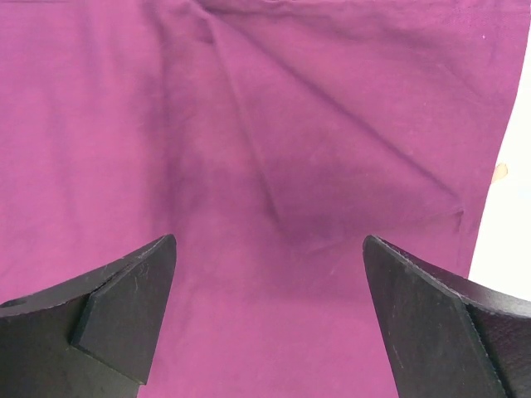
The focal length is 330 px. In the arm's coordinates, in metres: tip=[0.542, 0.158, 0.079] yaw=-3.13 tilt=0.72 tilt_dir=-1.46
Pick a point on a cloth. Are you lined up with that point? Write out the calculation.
Cloth: at (271, 132)
Where the gripper would land, going straight down: (278, 217)
Offset right in the picture ≈ -0.004 m
Offset up in the picture ≈ 0.053 m
Picture right, in the arm's axes = (cos(yaw), sin(yaw)) = (cos(-3.13), sin(-3.13)) = (-1.000, -0.012)
Picture up, in the arm's axes = (-sin(yaw), cos(yaw)) = (0.012, -1.000)
Move = offset right * picture right + offset up * picture up = -0.004 * (-1.000, -0.012) + 0.053 * (0.012, -1.000) = (0.005, -0.053) m
Goal = tip + move = (0.542, 0.158) + (0.005, -0.053) = (0.547, 0.105) m
Distance to move = sqrt(0.005^2 + (-0.053)^2) = 0.053 m
Lined up (within 0.02 m)? 0.053 >= 0.02, so no
